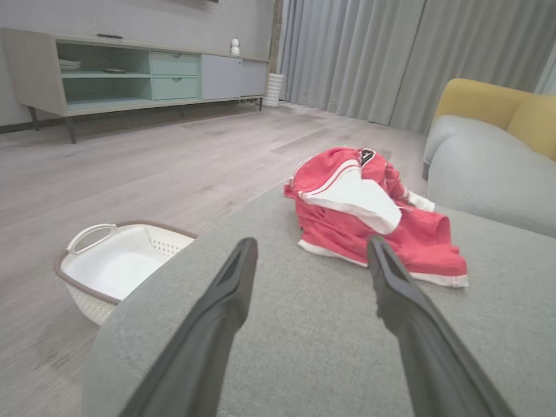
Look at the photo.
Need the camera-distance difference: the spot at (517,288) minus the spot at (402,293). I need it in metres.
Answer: 0.209
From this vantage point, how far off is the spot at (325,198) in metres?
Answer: 0.315
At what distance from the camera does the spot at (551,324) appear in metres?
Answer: 0.238
